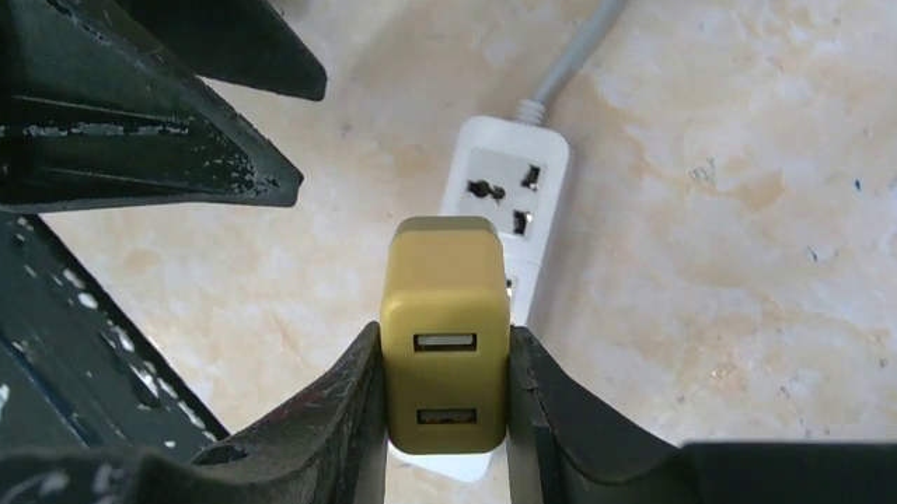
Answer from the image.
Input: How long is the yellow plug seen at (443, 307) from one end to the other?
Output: 52 mm
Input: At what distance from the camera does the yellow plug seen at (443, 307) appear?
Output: 117 mm
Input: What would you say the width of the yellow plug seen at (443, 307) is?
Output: 25 mm
